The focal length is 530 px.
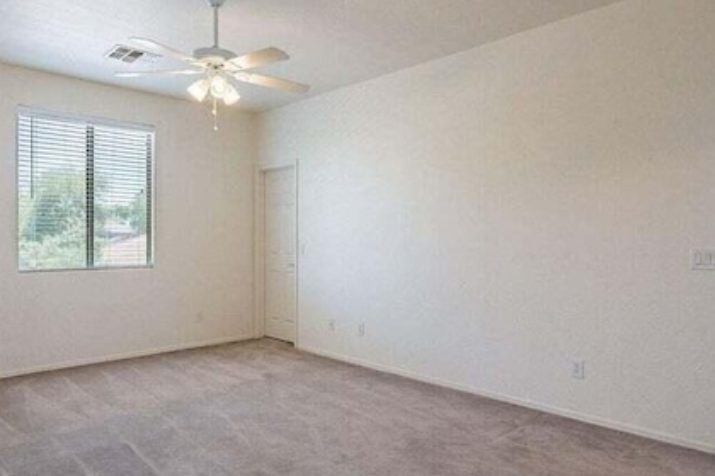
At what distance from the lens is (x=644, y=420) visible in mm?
3302

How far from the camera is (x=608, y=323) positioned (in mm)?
3469

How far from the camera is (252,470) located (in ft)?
9.57

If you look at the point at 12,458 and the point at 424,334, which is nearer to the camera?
the point at 12,458

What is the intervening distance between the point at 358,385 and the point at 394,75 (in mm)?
2850

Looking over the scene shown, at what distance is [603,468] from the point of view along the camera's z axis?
9.34ft

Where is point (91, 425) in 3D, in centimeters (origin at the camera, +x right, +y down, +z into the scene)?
(-179, 127, 364)

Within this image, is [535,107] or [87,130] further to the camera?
[87,130]

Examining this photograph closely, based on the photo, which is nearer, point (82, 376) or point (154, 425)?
point (154, 425)

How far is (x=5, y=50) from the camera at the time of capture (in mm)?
4514

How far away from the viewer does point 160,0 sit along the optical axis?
11.4 ft

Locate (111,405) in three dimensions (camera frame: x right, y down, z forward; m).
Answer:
(-1.86, 1.27, 4.08)

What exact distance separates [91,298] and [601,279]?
15.6 feet

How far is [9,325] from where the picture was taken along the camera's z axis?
494 cm

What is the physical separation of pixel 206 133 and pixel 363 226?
2.34 metres

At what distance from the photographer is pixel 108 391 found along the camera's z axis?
4.43 metres

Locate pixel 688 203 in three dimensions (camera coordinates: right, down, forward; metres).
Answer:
(2.01, -0.21, 3.14)

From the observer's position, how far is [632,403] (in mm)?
3356

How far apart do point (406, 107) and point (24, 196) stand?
144 inches

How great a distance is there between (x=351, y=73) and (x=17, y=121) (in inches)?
123

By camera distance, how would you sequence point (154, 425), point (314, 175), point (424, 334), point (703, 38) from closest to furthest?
1. point (703, 38)
2. point (154, 425)
3. point (424, 334)
4. point (314, 175)

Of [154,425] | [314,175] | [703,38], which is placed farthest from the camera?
[314,175]

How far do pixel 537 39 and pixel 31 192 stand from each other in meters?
4.69
